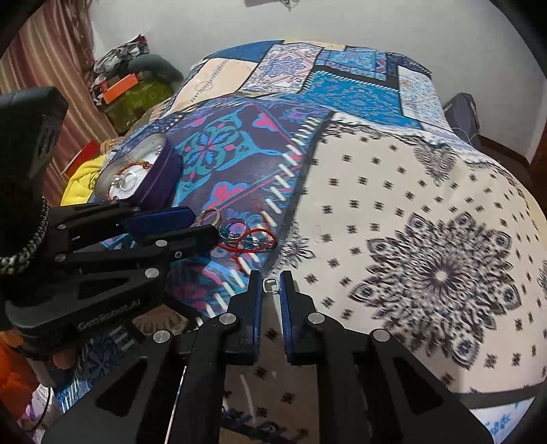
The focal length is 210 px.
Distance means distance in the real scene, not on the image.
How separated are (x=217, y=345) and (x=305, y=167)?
0.448ft

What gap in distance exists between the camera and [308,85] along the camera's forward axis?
412 millimetres

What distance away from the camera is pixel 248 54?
50.3 centimetres

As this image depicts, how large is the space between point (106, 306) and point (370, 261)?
14.1 cm

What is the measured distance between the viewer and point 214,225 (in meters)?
0.16

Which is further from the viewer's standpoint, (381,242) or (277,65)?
(277,65)

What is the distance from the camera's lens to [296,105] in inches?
8.63

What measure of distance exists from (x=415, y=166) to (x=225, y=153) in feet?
0.55

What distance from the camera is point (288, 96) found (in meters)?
0.31

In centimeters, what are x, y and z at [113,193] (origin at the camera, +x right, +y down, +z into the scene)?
(-16.0, -3.4, 17.6)

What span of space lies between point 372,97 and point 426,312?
0.46 m

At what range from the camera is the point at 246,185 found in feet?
0.54

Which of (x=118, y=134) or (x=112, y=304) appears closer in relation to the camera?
(x=112, y=304)

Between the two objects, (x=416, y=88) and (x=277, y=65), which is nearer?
(x=416, y=88)

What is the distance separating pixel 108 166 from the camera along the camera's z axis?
18.7 cm

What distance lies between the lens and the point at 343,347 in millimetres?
62

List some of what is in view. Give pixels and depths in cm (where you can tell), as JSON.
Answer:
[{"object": "gold ring", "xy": [210, 216]}, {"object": "red thread", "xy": [255, 241]}, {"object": "heart-shaped purple tin", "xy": [164, 164], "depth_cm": 17.3}, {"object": "purple-blue ring", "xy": [232, 229]}, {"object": "small silver ring", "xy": [269, 285]}]

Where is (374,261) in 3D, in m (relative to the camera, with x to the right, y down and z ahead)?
(0.067, 0.022, 0.118)
